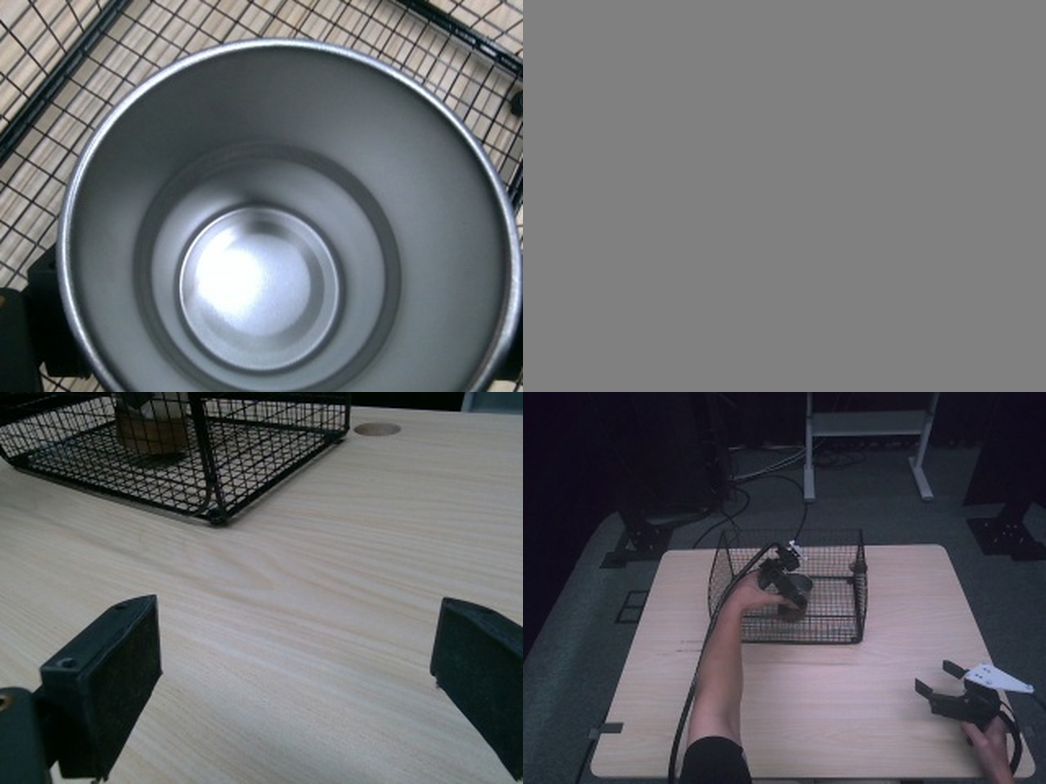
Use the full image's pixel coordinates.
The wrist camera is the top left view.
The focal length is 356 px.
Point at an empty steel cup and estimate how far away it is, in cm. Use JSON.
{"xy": [265, 276], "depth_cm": 10.1}
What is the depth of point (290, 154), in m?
0.09
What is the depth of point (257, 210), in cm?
10.2
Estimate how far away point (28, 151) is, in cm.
15.6
